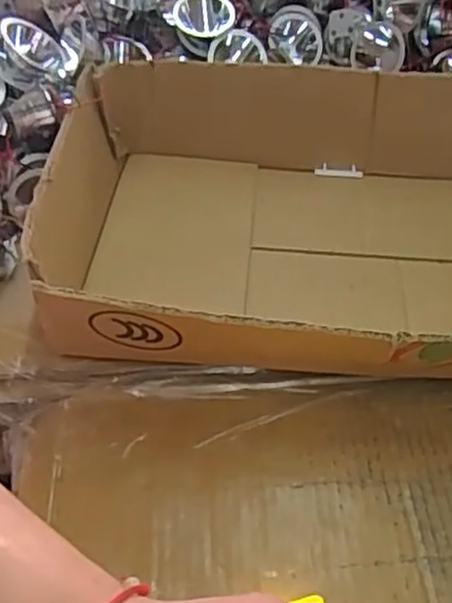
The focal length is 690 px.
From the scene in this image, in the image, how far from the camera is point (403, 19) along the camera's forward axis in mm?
505

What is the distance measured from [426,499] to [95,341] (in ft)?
0.630

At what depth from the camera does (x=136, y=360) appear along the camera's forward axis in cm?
39.3

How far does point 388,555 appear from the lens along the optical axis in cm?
31.9

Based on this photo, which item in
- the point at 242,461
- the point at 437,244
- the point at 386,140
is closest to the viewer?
the point at 242,461

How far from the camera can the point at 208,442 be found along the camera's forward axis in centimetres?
37.2

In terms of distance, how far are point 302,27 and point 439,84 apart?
114 millimetres

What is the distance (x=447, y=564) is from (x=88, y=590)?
0.180m

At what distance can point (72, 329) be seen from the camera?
1.193 ft

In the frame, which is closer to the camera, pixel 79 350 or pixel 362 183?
pixel 79 350

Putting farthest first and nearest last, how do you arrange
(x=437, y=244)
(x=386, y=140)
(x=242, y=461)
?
(x=386, y=140), (x=437, y=244), (x=242, y=461)

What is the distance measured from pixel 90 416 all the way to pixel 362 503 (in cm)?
15.5

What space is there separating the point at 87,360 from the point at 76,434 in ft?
0.139

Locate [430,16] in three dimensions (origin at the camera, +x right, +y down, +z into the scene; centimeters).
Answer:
(15.5, -21.1, 51.9)

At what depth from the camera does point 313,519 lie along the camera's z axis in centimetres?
33.7

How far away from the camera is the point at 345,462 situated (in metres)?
0.357

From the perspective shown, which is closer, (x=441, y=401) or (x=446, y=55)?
(x=441, y=401)

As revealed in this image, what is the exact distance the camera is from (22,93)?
0.466m

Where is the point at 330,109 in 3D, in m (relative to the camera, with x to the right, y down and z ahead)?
(0.075, -0.133, 0.490)

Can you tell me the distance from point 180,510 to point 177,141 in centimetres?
27.4

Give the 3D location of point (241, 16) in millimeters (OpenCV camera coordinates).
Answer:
(14, -205, 524)

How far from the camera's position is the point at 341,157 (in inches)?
19.90
